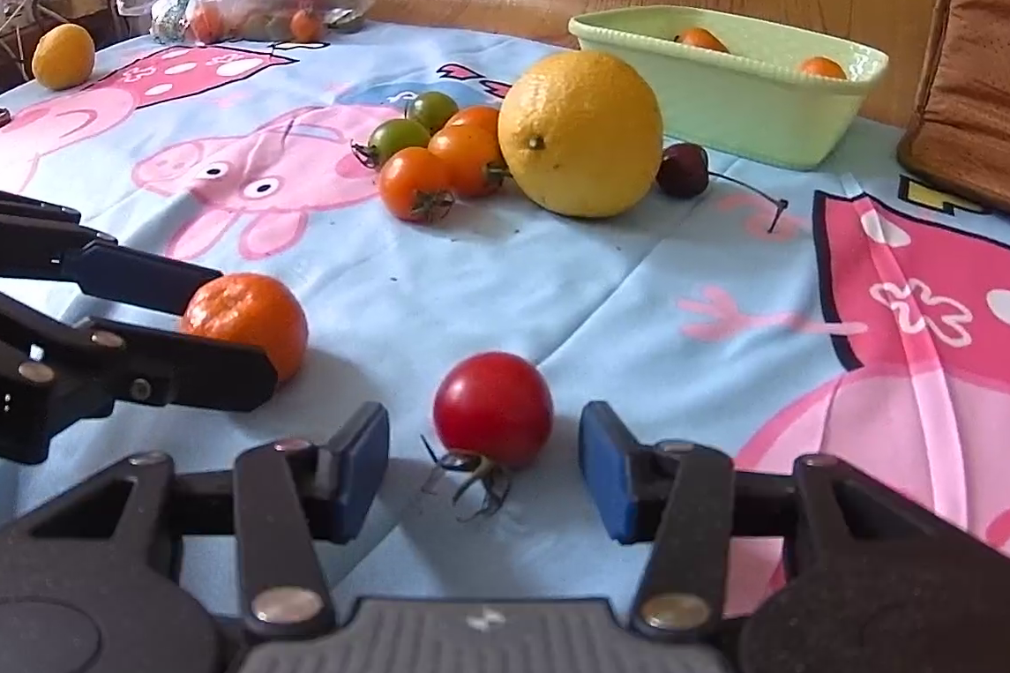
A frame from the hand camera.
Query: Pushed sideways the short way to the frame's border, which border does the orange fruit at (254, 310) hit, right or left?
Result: left
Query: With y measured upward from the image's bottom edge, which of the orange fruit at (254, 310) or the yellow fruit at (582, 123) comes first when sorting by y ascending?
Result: the orange fruit
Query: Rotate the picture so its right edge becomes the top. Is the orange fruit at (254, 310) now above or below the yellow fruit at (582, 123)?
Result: below
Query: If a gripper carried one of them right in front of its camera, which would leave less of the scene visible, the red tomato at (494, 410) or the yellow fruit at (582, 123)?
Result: the yellow fruit
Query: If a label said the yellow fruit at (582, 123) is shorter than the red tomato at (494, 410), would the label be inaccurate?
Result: yes
